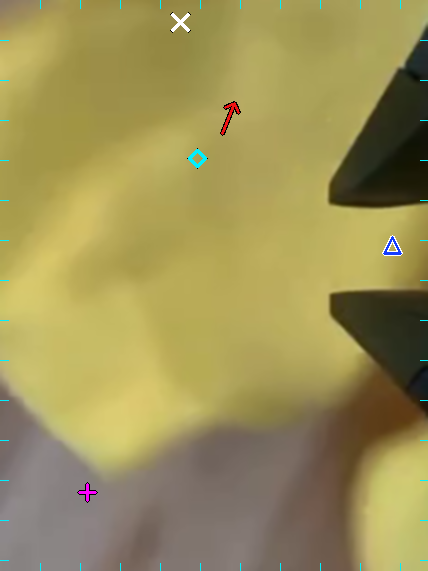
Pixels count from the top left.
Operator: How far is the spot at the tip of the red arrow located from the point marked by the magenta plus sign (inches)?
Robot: 5.5 in
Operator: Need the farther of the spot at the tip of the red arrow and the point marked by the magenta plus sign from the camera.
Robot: The point marked by the magenta plus sign
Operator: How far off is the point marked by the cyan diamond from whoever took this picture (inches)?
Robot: 6.6 in
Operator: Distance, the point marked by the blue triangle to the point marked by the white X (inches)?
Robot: 3.5 in
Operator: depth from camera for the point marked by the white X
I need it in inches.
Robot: 6.4 in
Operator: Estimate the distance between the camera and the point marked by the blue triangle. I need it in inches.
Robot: 7.2 in
